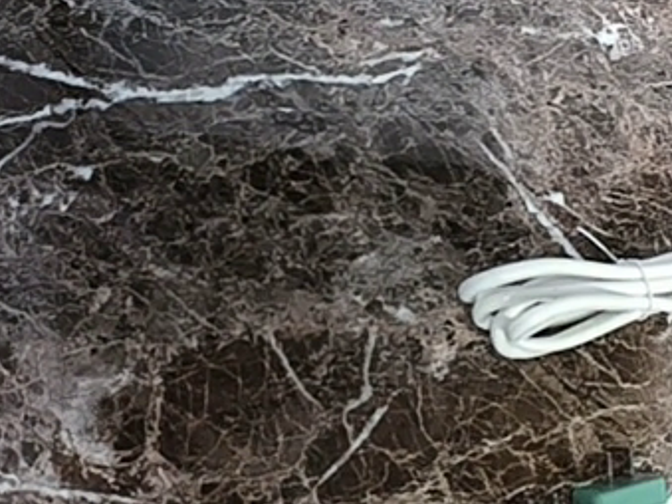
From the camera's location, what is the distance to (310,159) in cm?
29.9

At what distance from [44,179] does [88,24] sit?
0.078 m

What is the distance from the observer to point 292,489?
0.877 ft

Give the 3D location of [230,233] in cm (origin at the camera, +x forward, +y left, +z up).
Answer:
(28.4, 4.4, 0.8)

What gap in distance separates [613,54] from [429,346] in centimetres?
19.9

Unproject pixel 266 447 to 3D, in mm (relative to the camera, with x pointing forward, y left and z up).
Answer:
(269, 28, -80)

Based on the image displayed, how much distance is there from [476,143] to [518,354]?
0.332 feet

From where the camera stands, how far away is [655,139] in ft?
1.133

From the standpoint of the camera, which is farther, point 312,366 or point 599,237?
point 599,237

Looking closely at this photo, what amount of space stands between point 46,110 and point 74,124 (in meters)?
0.015

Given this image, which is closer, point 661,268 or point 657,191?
point 661,268

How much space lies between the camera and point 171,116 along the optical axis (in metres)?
0.289

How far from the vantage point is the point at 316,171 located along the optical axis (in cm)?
29.9

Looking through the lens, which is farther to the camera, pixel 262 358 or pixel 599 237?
pixel 599 237

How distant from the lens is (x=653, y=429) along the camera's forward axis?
1.012 feet

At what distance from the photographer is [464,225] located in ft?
1.012

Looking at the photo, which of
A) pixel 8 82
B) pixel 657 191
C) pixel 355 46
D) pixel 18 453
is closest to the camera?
pixel 18 453

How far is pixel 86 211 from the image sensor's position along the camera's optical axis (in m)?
0.273

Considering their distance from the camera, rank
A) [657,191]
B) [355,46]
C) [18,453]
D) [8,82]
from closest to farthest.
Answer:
1. [18,453]
2. [8,82]
3. [355,46]
4. [657,191]

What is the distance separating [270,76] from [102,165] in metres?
0.087

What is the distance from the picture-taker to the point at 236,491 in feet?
0.861

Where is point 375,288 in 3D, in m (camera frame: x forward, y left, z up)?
(0.293, -0.017, -0.016)

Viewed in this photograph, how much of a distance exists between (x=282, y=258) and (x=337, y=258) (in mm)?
24
